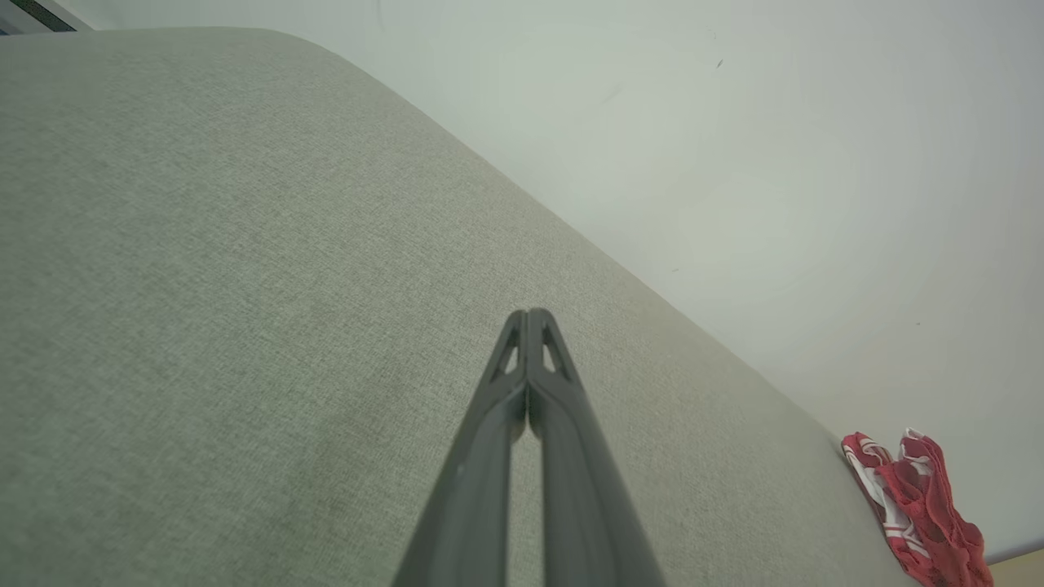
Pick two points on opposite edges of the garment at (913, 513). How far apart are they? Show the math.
Real span ~ 8.5 cm
Edges: (883, 529), (951, 495)
Span in the image = sqrt((951 - 883)**2 + (529 - 495)**2) = 76 px
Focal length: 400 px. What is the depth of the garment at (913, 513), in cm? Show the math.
Distance = focal length * real span / span in the image = 400 * 8.5 / 76 = 44.7 cm
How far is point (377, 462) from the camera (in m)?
0.172
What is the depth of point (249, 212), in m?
0.206
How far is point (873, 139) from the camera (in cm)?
53.3
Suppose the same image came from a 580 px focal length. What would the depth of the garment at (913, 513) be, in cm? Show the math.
Distance = focal length * real span / span in the image = 580 * 8.5 / 76 = 64.9 cm
